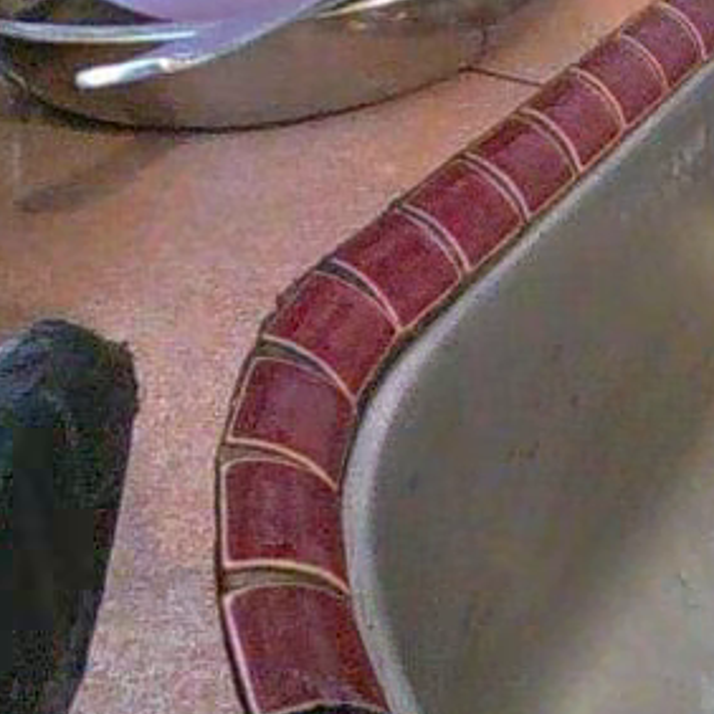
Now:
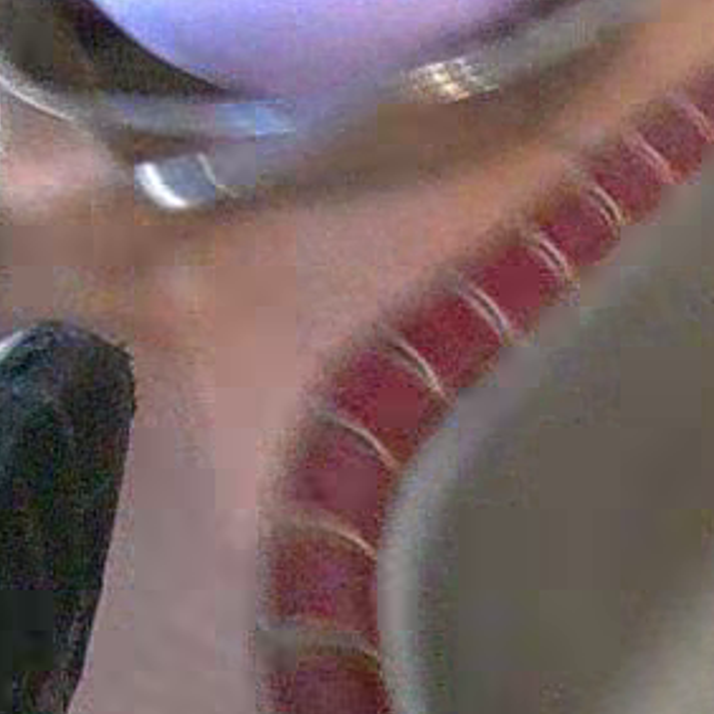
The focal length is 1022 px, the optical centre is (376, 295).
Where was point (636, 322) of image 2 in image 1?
[587, 264]
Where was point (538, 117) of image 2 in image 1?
[484, 55]
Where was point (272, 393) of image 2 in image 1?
[218, 326]
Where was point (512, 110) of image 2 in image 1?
[461, 43]
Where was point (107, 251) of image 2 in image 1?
[29, 186]
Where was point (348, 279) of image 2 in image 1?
[294, 212]
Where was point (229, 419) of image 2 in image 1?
[172, 352]
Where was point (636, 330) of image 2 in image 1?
[587, 271]
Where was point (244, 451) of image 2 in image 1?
[191, 384]
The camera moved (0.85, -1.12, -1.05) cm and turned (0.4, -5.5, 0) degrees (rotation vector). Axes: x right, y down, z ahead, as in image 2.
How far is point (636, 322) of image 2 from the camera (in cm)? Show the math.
In image 1: (587, 264)
Lens distortion: small
Without the rotation = (587, 264) rotated by (-0.4, 5.5, 0) degrees = (692, 270)
Shift in x = 692 - 636 = 56 px
Pixels from centre = 692 - 376 = 316 px
Depth = (focal length * move right - pixels from centre * move ahead) / shift = (1022 * 0.85 - 316 * (-1.05)) / 56 = (868.7 - (-331.8)) / 56 = 1200.5 / 56 = 21.4 cm
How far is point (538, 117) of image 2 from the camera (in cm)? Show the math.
In image 1: (484, 55)
Lens distortion: small
Without the rotation = (484, 55) rotated by (-0.4, 5.5, 0) degrees = (584, 59)
Shift in y = 59 - 117 = -58 px
Pixels from centre = 59 - 295 = -236 px
Depth = (focal length * move down - pixels from centre * move ahead) / shift = (1022 * (-1.12) - (-236) * (-1.05)) / (-58) = (-1144.64 - 247.8) / (-58) = -1392.44 / (-58) = 24.0 cm
